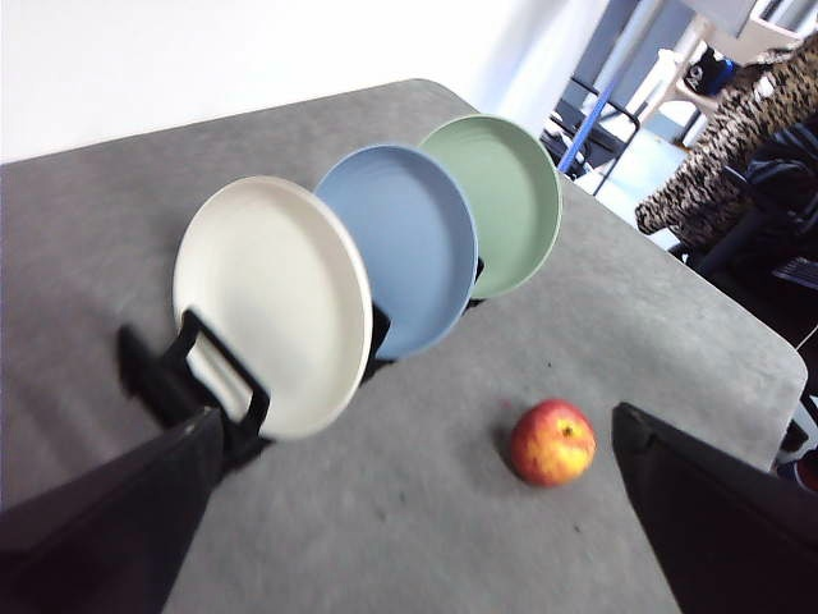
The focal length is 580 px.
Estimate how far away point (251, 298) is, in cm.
50.0
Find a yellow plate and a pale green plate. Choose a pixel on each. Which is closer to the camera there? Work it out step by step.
Yellow plate: at (270, 306), depth ≈ 49.1 cm
Pale green plate: at (497, 206), depth ≈ 64.7 cm
Comparison: 49.1 < 64.7
Closer: yellow plate
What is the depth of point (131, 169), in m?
0.674
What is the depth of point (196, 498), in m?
0.115
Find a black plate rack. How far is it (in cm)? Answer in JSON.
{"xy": [206, 385], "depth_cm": 49.1}
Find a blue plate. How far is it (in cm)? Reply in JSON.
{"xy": [403, 244], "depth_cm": 56.4}
